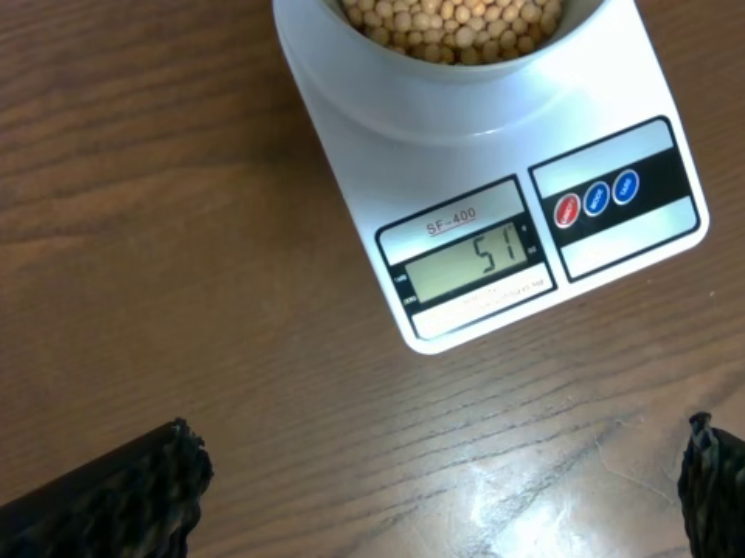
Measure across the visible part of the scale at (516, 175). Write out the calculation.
Physical size ≈ 15.1 cm
Opposite edges: (338, 184), (654, 55)
Size in pixels = √((654 − 338)² + (184 − 55)²) = 341 px
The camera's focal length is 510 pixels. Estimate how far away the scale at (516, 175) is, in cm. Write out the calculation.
Depth = focal length × physical size ÷ size in pixels = 510 × 15.1 ÷ 341 = 22.6 cm
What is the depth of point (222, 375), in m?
0.237
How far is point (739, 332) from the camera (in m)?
0.247
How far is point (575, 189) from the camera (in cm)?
22.4
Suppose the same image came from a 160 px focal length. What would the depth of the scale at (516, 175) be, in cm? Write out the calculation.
Depth = focal length × physical size ÷ size in pixels = 160 × 15.1 ÷ 341 = 7.1 cm
